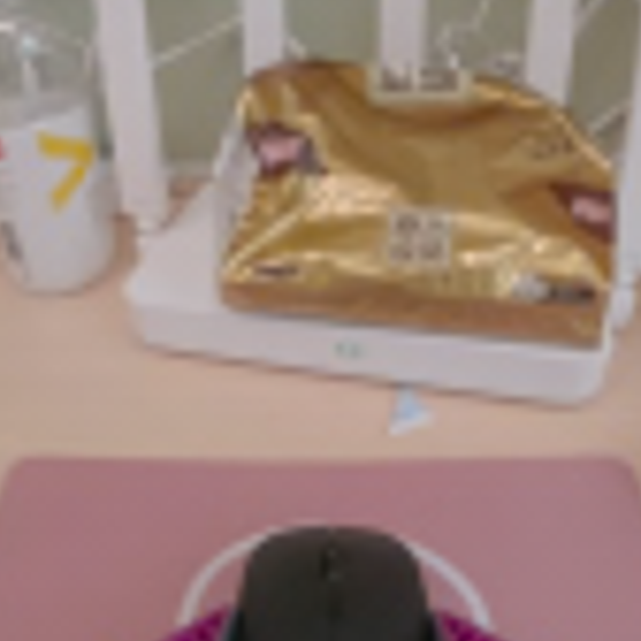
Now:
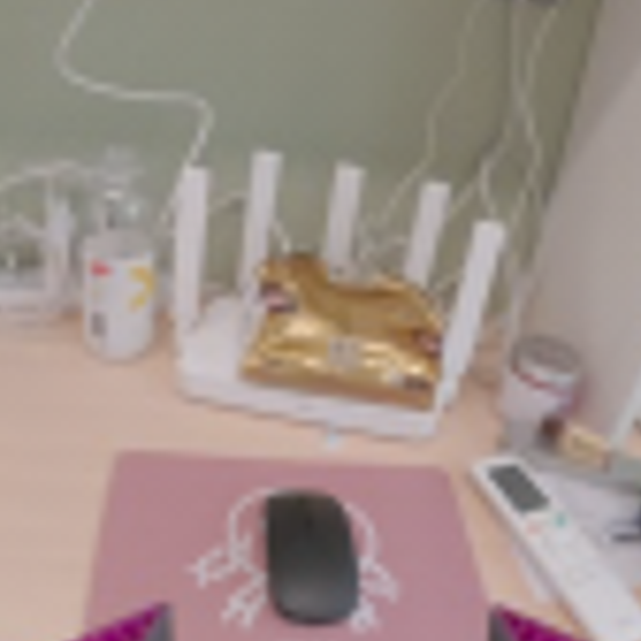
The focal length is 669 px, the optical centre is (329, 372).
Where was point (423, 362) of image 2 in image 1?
[579, 246]
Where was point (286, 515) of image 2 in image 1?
[289, 608]
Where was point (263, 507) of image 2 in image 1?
[246, 573]
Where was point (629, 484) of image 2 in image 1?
out of view
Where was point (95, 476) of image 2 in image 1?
out of view
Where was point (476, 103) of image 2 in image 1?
out of view
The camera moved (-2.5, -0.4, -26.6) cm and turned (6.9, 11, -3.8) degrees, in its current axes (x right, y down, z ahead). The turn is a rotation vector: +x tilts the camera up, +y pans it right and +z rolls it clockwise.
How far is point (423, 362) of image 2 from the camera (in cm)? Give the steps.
Match in image 1: (579, 246)
Lens distortion: too large to triangulate
Depth by eye ≈ 52.0 cm
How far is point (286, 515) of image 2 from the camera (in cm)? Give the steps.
Match in image 1: (289, 608)
Lens distortion: too large to triangulate
Depth by eye ≈ 44.4 cm
